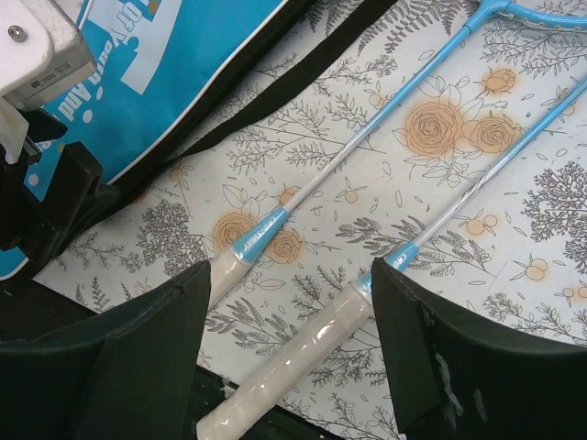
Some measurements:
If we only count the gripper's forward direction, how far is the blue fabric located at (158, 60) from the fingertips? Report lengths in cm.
20.8 centimetres

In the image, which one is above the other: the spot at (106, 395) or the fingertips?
the fingertips

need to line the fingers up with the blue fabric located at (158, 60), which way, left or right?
left

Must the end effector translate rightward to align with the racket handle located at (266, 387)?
no

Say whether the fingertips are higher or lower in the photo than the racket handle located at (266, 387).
higher

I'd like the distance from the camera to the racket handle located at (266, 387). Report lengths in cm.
25.1 centimetres

